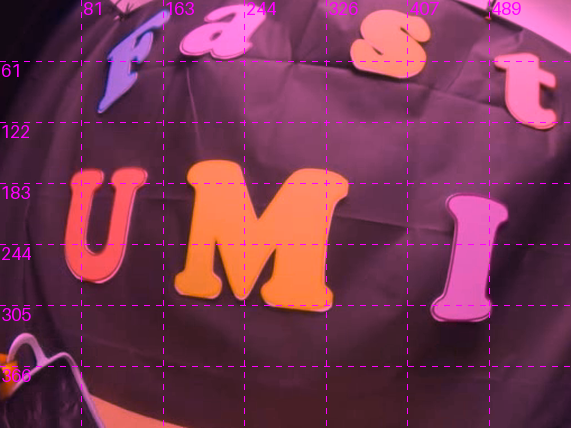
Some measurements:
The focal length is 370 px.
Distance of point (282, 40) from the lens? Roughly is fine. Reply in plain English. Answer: About 0.82 m.
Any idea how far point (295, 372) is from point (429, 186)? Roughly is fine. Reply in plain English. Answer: They're about 0.54 m apart.
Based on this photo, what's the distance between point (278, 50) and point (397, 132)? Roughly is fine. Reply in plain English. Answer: Close to 0.39 m.
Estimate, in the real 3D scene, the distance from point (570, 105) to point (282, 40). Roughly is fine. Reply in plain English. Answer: Around 0.83 m.
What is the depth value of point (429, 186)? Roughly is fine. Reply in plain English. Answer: About 0.72 m from the camera.
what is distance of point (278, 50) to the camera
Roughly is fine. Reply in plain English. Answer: I'd estimate 0.82 m.
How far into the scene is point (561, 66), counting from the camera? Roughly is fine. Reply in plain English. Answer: Close to 0.78 m.
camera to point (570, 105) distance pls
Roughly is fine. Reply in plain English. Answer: 0.75 m.
